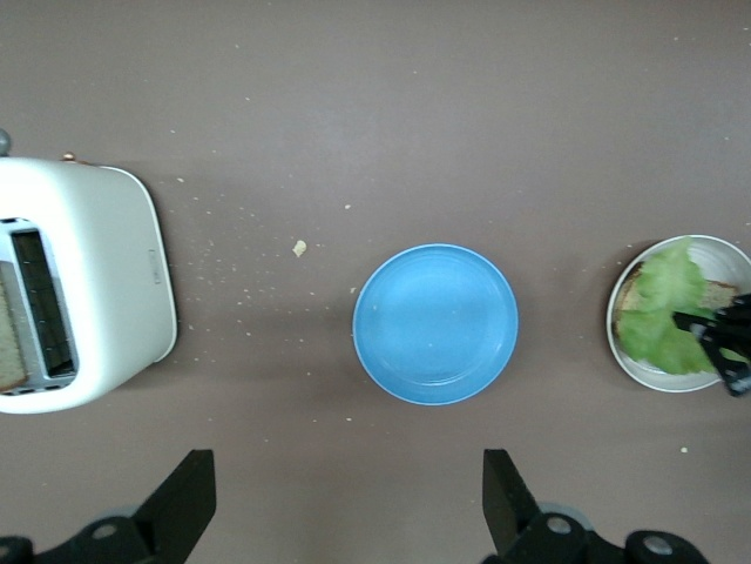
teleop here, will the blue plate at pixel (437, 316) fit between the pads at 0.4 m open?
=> Yes.
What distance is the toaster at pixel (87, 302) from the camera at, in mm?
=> 388
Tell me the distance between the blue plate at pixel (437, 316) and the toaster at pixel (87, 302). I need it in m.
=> 0.367
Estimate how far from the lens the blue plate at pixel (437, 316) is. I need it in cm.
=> 56.2
